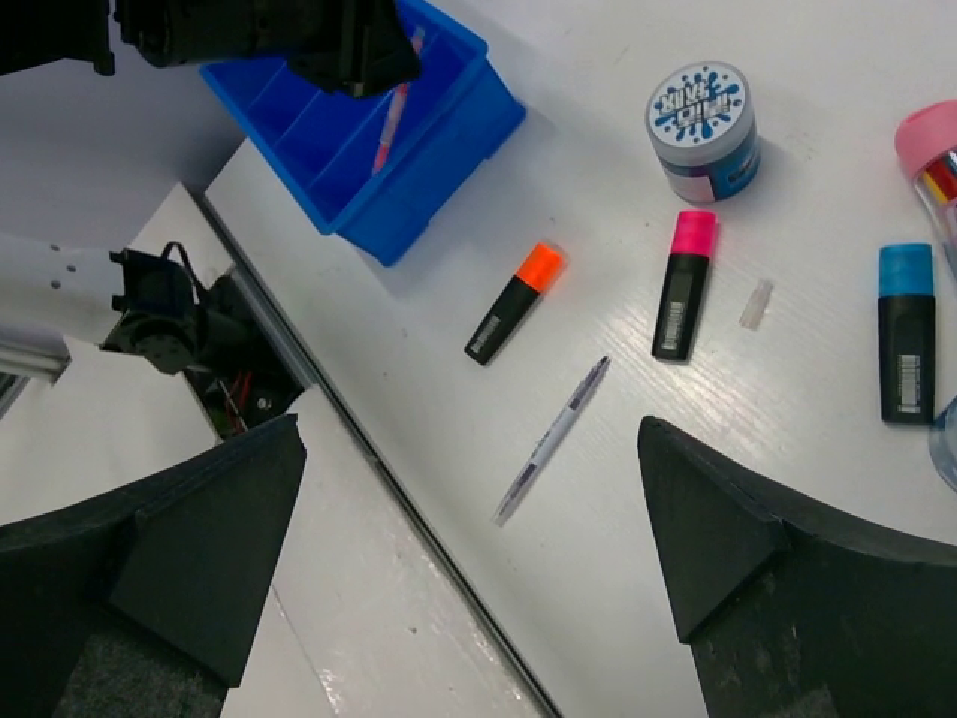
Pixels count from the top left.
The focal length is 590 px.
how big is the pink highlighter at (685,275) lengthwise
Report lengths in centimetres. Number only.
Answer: 10.5
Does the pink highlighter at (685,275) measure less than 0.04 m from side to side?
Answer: Yes
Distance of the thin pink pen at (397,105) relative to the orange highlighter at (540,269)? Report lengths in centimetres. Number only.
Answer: 17.0
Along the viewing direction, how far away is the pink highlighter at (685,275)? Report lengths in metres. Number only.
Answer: 0.397
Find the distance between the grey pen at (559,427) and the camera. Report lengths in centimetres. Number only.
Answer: 42.4
